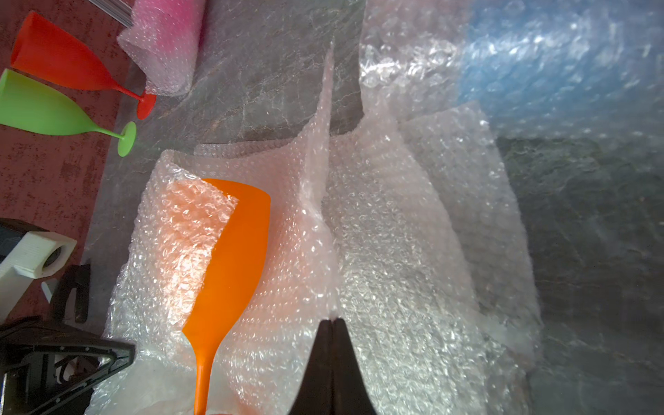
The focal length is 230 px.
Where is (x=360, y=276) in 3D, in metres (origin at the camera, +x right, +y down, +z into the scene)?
(0.028, 0.057, 0.196)

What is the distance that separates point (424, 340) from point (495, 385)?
4.5cm

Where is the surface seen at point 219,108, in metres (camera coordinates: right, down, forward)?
(-0.166, -0.135, 0.357)

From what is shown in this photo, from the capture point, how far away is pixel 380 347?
184 mm

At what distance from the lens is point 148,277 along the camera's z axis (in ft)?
0.540

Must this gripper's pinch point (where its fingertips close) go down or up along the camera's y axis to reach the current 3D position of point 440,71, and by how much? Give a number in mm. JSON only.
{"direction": "up", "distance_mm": 117}

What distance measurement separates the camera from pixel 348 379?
0.065 meters

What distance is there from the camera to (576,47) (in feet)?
0.330

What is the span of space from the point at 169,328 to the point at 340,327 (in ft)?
0.457

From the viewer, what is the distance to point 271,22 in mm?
334

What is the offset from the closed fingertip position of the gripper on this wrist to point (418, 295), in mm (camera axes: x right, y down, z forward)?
(69, 15, 82)

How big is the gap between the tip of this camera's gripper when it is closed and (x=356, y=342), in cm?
11.4

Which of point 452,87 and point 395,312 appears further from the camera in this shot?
point 395,312

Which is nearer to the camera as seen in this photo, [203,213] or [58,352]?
[203,213]

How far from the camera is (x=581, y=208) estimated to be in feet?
0.479

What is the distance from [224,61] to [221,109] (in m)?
0.083

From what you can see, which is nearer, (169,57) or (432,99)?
(432,99)

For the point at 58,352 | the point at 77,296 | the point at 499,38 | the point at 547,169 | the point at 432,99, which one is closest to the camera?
the point at 499,38

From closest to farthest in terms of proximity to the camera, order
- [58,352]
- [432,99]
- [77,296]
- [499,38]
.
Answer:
[499,38], [432,99], [58,352], [77,296]

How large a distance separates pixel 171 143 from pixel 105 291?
281 mm

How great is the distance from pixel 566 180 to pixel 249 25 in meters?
0.422

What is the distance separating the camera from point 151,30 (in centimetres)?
34.2

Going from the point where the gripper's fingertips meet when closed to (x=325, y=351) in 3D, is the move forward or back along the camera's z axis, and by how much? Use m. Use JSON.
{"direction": "back", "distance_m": 0.020}

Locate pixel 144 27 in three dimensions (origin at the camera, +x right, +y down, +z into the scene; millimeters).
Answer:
(-272, -244, 345)

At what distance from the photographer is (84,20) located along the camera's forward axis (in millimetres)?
573

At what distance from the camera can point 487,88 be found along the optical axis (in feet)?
0.398
